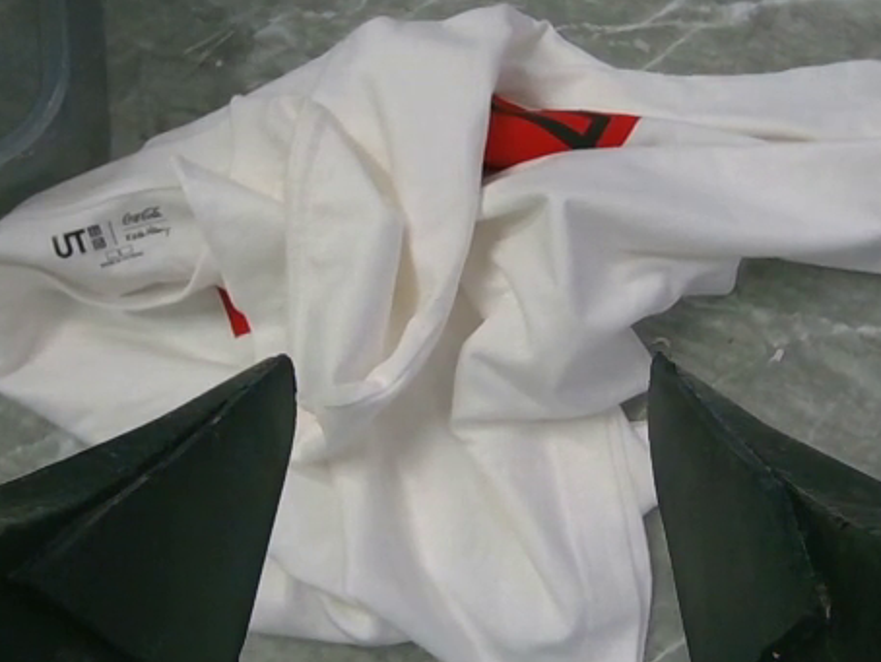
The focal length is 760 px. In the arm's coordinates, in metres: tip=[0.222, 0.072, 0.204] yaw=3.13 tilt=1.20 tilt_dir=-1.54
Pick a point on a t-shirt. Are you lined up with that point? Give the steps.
T-shirt: pixel (441, 305)
Where the gripper would land, going straight down: (531, 464)
Gap right in the image ≈ -0.032 m
Gap up in the image ≈ 0.058 m
Image right, in the arm's axes = (cos(yaw), sin(yaw)) = (cos(3.13), sin(3.13)) = (-1.000, 0.012)
Image up, in the arm's axes = (-sin(yaw), cos(yaw)) = (-0.012, -1.000)
Move = gap right * image right + gap up * image up = -0.032 * (-1.000, 0.012) + 0.058 * (-0.012, -1.000) = (0.031, -0.058) m
Goal = tip + move = (0.222, 0.072) + (0.031, -0.058) = (0.253, 0.014) m
Length of the move = sqrt(0.031^2 + (-0.058)^2) = 0.066 m
Lined up (within 0.02 m)? 0.066 >= 0.02, so no
